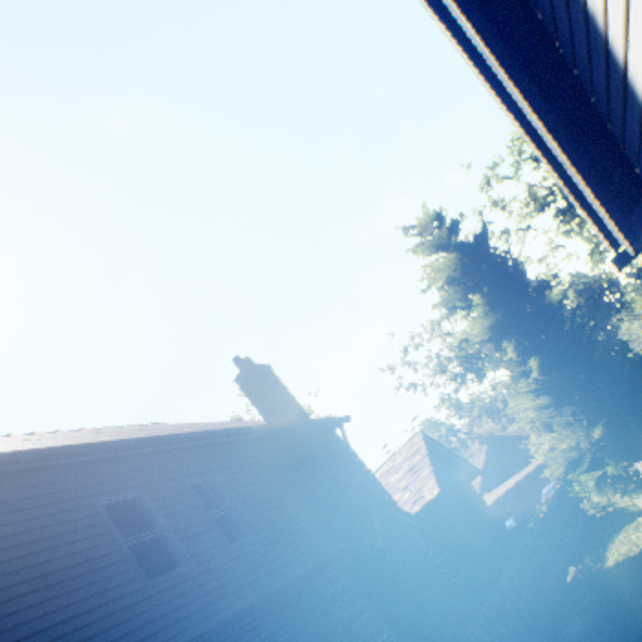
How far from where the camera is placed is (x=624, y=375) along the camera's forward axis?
781 inches

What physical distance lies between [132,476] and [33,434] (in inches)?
308

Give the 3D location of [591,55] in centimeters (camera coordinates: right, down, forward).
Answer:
(173, -162, 390)

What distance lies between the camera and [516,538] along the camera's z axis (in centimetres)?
1922

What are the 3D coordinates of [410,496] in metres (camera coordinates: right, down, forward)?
(2.99, 5.88, 18.48)

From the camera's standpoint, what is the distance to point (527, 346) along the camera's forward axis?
23.2m

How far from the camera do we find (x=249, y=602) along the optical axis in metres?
9.24

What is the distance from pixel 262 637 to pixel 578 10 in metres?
8.94

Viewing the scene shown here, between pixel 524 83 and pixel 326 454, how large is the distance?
11089 mm

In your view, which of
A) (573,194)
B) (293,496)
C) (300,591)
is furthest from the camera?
(293,496)

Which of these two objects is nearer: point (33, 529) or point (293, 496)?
point (33, 529)

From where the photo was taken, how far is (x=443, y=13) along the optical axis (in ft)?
13.5

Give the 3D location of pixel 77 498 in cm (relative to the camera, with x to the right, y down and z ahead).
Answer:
(-359, 270, 871)

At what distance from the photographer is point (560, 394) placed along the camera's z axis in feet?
69.1

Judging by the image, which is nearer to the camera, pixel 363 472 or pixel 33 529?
pixel 33 529

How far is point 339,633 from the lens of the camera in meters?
10.1

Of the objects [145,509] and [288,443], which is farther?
[288,443]

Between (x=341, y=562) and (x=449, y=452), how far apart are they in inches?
416

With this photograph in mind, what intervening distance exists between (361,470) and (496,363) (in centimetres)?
935

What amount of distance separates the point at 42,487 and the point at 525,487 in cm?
4708

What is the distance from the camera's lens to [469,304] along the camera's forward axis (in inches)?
947

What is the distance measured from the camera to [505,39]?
13.9ft

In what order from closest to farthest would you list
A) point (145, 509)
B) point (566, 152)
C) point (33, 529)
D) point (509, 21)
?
point (509, 21), point (566, 152), point (33, 529), point (145, 509)
